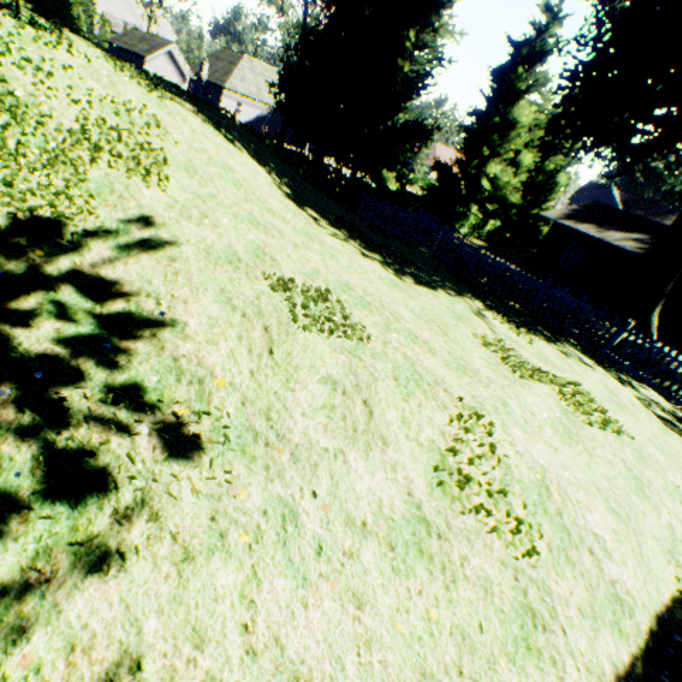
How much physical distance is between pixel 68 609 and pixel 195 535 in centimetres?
93

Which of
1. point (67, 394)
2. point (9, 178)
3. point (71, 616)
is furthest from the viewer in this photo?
point (9, 178)

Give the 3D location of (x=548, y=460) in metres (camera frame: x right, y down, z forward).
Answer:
(2.71, 1.60, 6.16)

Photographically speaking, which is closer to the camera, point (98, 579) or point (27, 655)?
point (27, 655)

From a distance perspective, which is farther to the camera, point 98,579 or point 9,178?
point 9,178

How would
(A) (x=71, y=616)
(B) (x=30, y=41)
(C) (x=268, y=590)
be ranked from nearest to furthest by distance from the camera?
(A) (x=71, y=616), (C) (x=268, y=590), (B) (x=30, y=41)

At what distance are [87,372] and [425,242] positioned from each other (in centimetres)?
1700

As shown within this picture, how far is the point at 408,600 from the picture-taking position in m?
3.98

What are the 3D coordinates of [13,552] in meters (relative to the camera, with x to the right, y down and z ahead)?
(-2.17, 1.40, 2.74)

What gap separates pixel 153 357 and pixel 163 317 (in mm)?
559

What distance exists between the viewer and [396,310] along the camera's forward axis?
305 inches

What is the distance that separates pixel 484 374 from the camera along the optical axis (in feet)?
24.3

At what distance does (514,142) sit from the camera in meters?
36.9

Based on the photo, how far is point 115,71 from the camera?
923cm

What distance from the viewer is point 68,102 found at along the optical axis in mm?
7040

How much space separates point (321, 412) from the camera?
471cm

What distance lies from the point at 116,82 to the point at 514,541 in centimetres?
1033

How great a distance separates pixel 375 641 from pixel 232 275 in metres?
4.28

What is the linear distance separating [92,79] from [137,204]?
13.0 feet

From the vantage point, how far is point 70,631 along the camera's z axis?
265cm

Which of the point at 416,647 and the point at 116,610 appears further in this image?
the point at 416,647

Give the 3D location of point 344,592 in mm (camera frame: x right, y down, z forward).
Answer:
(19, 2130, 3731)

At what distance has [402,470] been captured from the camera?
4.83m
